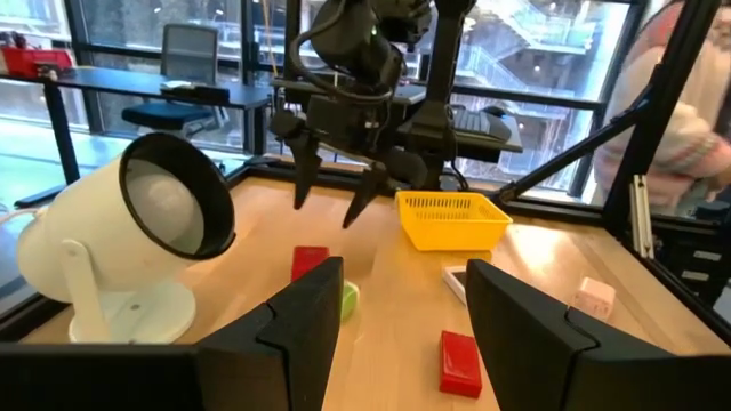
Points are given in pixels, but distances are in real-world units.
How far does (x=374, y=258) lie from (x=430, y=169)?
0.263 metres

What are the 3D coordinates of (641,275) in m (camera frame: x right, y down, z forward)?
(0.412, 0.101, 0.554)

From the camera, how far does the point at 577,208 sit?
74.1 cm

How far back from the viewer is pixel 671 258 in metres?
0.696

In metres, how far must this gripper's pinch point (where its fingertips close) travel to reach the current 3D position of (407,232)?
0.460

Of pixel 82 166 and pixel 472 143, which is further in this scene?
pixel 82 166

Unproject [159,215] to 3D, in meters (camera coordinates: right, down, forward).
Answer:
(-0.165, 0.005, 0.289)

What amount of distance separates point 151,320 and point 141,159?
0.155m

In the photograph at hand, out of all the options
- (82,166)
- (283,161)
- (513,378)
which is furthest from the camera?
(82,166)

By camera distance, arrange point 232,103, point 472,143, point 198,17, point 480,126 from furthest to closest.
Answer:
point 198,17 → point 232,103 → point 480,126 → point 472,143

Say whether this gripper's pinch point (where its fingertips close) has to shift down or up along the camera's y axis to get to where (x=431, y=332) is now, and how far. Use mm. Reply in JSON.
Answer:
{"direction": "down", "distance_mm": 111}

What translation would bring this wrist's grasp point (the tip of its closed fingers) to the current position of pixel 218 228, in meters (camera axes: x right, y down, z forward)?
(-0.147, -0.001, 0.228)

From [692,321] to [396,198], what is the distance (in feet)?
1.379

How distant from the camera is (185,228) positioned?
0.317 m

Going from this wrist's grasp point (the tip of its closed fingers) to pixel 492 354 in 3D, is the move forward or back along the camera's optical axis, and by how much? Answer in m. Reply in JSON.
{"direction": "back", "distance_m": 0.022}

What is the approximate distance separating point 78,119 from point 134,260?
13.890 ft

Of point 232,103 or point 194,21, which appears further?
point 194,21

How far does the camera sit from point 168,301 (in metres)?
0.375

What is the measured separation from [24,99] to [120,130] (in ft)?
2.703

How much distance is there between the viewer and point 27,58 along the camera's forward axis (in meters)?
2.018

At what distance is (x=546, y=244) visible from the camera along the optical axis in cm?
61.3

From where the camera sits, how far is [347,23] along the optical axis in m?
0.338

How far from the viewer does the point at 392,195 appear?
0.740m

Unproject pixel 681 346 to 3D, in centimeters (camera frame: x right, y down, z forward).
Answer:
(35.1, 15.4, 41.1)

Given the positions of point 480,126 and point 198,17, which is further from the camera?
point 198,17

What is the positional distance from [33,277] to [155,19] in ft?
12.665

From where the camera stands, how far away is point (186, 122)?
2.565 m
